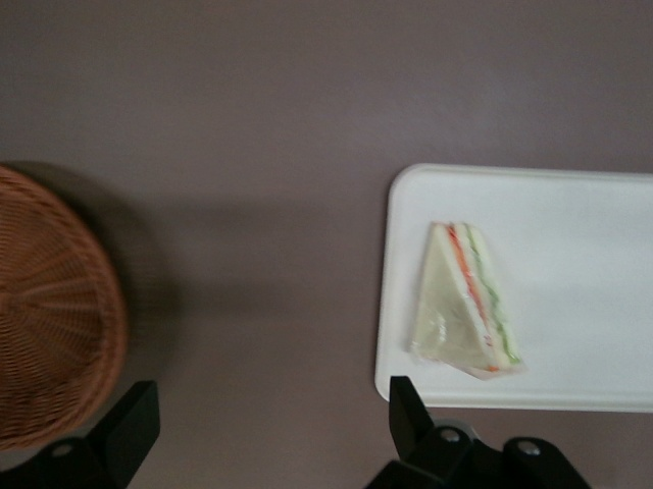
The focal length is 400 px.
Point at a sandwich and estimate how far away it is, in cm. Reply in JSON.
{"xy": [463, 301], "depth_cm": 42.8}
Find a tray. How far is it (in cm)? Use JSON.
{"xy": [581, 235], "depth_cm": 41.7}
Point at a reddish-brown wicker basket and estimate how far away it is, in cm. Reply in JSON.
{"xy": [50, 316], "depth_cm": 40.8}
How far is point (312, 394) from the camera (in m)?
0.45
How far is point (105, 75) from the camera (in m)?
0.38
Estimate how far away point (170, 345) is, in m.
0.43
